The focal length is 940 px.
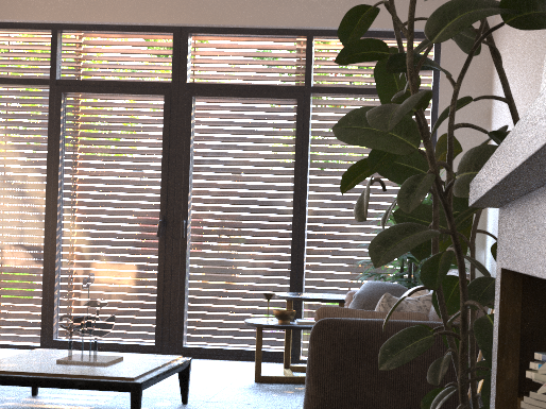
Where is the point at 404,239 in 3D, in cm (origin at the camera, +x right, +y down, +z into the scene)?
(23, 6, 166)

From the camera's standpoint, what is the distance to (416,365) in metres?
4.58

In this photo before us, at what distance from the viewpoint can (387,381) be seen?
4605 mm

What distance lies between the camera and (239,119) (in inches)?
331

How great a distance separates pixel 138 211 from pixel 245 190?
99 cm

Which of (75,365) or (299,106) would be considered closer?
(75,365)

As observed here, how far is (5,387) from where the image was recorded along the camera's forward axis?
6.45 meters

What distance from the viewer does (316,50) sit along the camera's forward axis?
27.3 feet

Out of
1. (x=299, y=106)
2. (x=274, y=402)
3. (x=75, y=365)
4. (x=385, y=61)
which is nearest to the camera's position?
(x=385, y=61)

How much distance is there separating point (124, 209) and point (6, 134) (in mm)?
1279

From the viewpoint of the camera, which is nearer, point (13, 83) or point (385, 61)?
point (385, 61)

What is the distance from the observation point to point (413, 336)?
181 centimetres

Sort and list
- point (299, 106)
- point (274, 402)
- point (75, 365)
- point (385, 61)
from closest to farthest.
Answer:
point (385, 61), point (75, 365), point (274, 402), point (299, 106)

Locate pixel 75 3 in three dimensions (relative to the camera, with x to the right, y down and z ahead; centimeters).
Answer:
(-171, -175, 851)

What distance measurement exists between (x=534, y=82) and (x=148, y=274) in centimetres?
465

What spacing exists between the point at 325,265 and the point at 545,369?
714cm

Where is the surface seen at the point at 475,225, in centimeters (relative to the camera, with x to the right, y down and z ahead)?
(51, 5, 235)

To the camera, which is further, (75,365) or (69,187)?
(69,187)

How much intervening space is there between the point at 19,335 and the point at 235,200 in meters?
2.32

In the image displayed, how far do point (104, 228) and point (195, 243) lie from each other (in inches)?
33.1

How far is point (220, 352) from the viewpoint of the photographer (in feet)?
27.1

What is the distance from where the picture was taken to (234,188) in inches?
330

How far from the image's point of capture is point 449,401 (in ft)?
14.9
